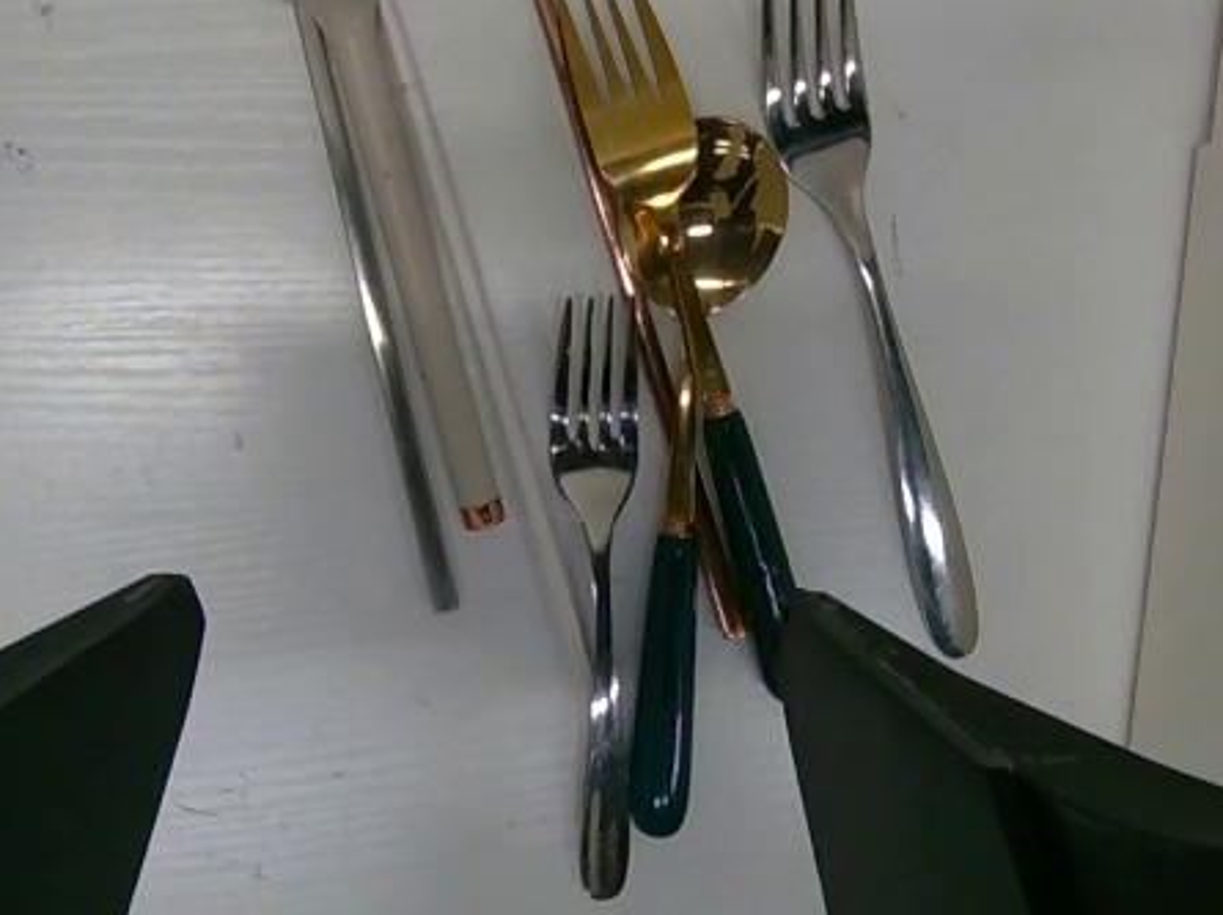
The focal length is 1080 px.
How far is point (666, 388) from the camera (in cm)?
27.3
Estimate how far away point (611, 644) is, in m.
0.286
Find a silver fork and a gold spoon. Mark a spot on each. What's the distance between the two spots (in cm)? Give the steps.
Silver fork: pixel (595, 435), depth ≈ 27.2 cm
Gold spoon: pixel (729, 218), depth ≈ 24.8 cm
Offset across the image ≈ 5.7 cm
Depth offset = 27.2 - 24.8 = 2.4 cm
Total distance = √(offset across the image² + depth offset²) = √(5.7² + 2.4²) = 6.2 cm
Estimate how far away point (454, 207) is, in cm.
26.2
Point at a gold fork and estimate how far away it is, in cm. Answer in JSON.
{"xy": [638, 114], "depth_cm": 24.8}
